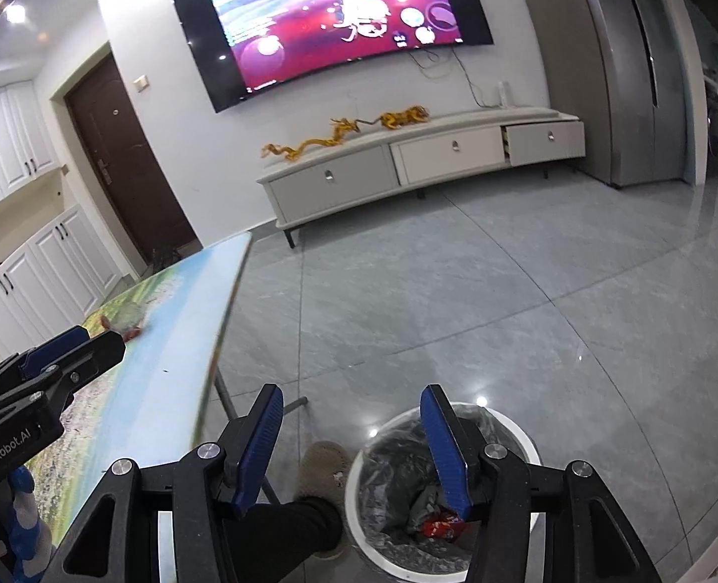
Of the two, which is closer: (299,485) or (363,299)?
(299,485)

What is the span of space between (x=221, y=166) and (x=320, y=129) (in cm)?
58.4

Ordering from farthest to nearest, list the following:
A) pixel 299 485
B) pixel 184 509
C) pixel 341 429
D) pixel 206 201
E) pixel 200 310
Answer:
pixel 206 201 → pixel 341 429 → pixel 299 485 → pixel 200 310 → pixel 184 509

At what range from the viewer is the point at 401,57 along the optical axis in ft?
4.156

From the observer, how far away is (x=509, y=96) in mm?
1400

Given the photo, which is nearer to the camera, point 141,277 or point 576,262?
point 576,262

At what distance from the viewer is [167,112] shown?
1.252 metres

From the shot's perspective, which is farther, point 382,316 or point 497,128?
point 497,128

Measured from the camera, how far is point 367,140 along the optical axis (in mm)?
1319

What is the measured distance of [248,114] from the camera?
135.6 centimetres

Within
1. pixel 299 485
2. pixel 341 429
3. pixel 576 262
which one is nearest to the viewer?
pixel 299 485

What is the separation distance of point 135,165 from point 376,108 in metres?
1.952

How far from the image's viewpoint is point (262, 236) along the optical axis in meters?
1.793

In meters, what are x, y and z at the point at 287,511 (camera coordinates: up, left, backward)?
(-0.319, 0.103, -0.356)

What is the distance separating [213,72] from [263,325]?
1.289 meters

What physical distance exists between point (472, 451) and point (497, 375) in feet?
2.263

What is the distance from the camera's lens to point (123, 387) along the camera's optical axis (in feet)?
0.993

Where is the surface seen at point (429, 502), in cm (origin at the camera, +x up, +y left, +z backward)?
(-32.0, -11.1, -38.1)

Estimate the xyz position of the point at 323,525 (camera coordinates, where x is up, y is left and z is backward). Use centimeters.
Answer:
(-38.4, 5.7, -39.9)

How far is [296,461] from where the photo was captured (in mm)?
640

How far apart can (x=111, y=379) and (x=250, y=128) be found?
148.7cm

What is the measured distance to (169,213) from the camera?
7.054ft

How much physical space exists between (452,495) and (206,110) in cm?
181.5
